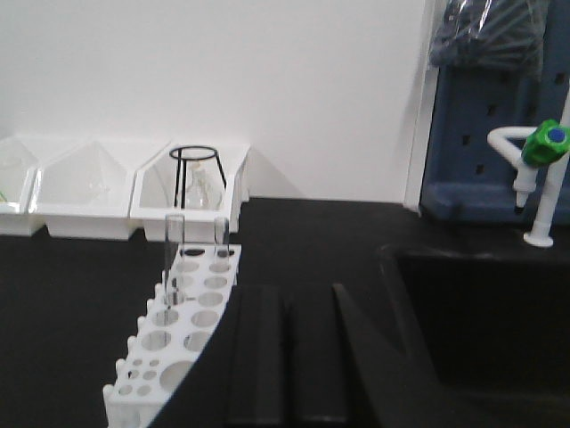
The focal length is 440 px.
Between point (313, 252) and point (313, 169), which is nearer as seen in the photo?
point (313, 252)

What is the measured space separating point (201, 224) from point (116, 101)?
338mm

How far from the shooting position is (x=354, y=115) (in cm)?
83.7

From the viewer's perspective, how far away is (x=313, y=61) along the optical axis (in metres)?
0.805

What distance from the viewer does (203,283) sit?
0.443m

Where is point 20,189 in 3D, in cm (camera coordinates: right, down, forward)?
(-46.5, -1.9, 77.7)

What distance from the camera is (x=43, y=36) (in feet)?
2.661

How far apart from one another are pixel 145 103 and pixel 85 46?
142mm

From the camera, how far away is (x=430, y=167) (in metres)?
0.840

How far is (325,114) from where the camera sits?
0.839 m

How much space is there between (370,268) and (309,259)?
92 millimetres

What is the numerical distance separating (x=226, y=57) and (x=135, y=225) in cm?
34.2

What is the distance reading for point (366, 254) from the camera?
2.293 ft

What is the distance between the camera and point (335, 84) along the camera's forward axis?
2.684 feet

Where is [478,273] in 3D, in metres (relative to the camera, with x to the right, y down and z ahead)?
(0.304, 0.115, 0.697)

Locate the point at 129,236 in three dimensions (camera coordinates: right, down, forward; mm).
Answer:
(-256, 60, 727)

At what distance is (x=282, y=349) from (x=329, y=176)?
2.653 ft

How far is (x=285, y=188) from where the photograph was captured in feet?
2.960

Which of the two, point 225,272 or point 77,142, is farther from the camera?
point 77,142

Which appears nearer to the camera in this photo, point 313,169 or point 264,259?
point 264,259

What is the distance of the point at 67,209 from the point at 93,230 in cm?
5.3

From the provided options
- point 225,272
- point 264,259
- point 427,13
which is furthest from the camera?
point 427,13

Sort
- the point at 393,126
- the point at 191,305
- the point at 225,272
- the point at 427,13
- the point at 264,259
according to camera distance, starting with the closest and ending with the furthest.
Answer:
the point at 191,305 → the point at 225,272 → the point at 264,259 → the point at 427,13 → the point at 393,126
